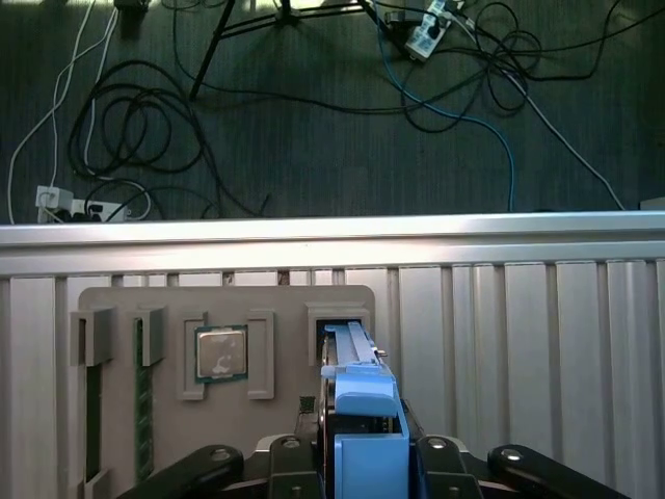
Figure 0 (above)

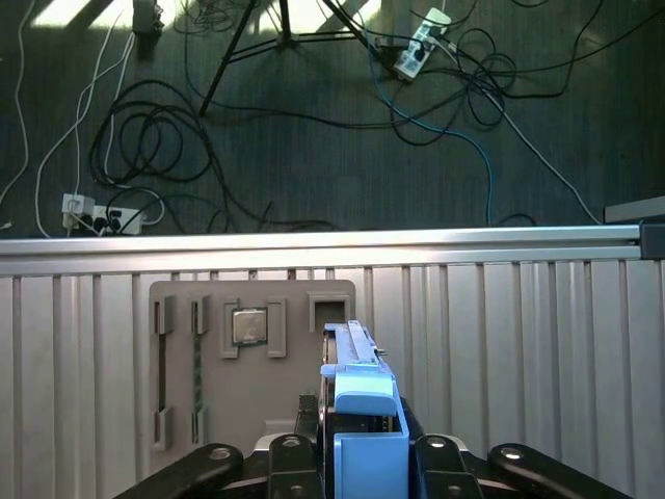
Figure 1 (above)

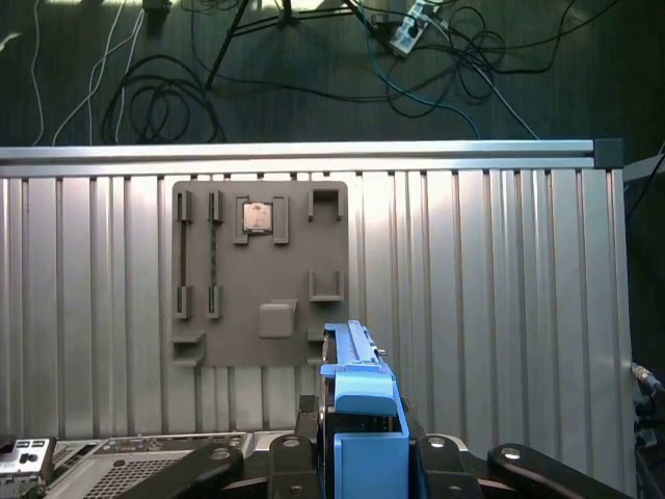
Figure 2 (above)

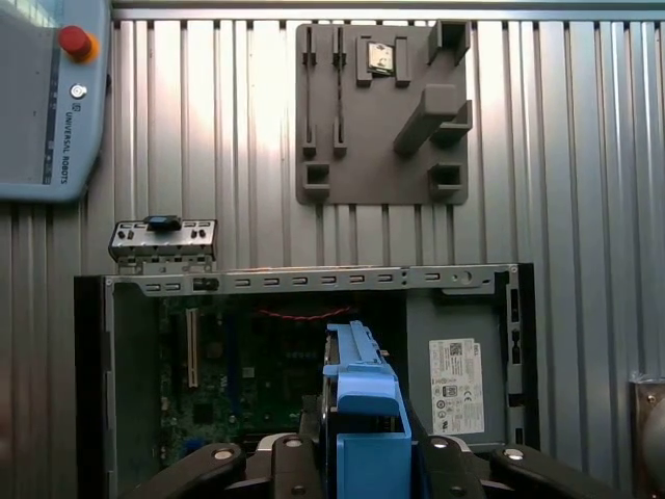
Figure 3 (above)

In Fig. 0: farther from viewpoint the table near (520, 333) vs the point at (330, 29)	The point at (330, 29)
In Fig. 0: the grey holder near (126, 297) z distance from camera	289 millimeters
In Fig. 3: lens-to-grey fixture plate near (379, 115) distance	494 millimeters
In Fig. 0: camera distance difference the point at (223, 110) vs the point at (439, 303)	842 millimeters
